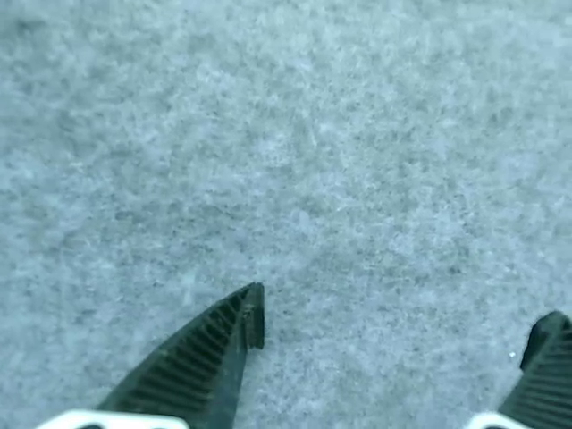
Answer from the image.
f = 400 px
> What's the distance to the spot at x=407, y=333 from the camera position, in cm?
12.7
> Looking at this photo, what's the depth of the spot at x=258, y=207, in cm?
12.1
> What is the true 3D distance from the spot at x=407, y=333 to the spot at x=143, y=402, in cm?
8.1
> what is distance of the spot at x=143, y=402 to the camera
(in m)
0.076
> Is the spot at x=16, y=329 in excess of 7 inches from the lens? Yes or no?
no
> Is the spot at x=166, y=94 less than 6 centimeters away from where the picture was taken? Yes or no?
no
